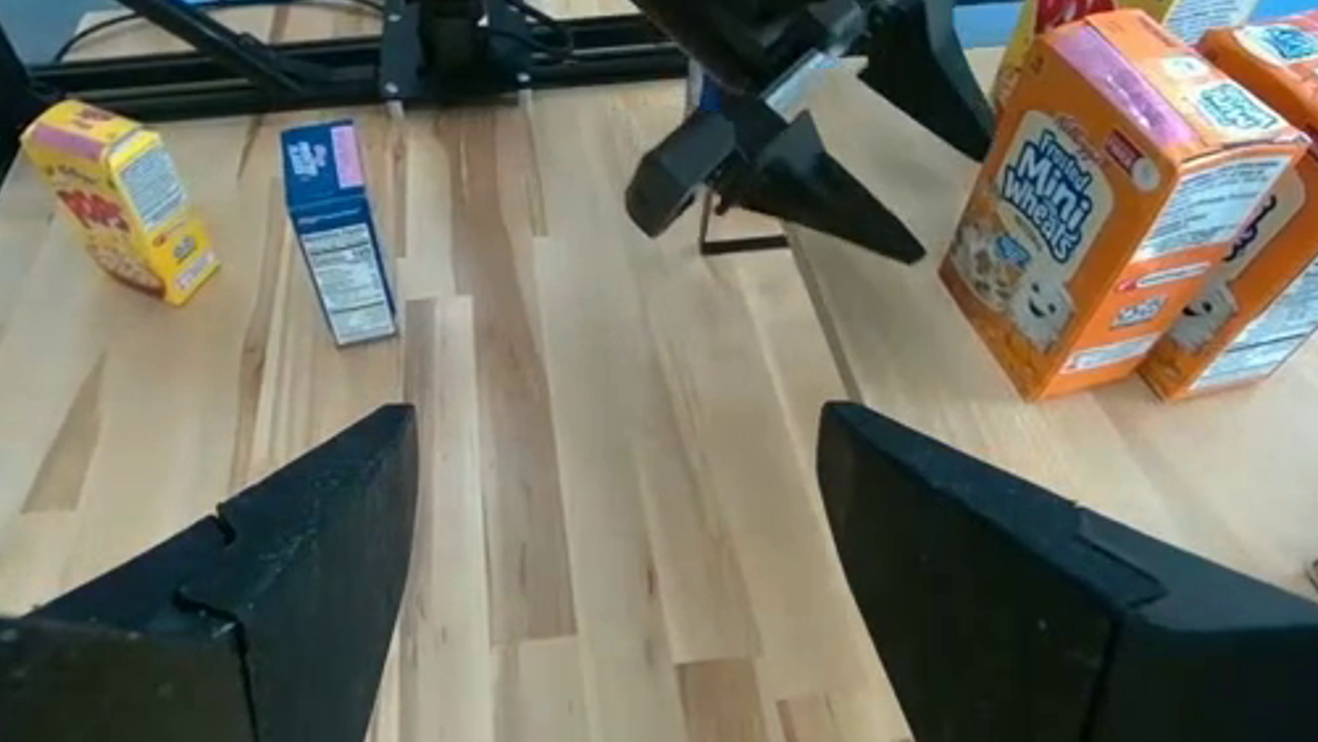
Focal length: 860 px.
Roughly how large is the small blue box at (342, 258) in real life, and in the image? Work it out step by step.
Actual size ≈ 13.5 cm
Endpoints: (311, 126), (362, 341)
Size in pixels = √((362 - 311)² + (341 - 126)²) = 221 px
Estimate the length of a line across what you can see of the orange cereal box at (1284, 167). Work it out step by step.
Actual size ≈ 13.3 cm
Endpoints: (1245, 383), (1313, 13)
Size in pixels = √((1313 - 1245)² + (383 - 13)²) = 376 px
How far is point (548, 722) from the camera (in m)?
0.393
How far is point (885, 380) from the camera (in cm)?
33.7
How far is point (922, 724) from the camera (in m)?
0.083
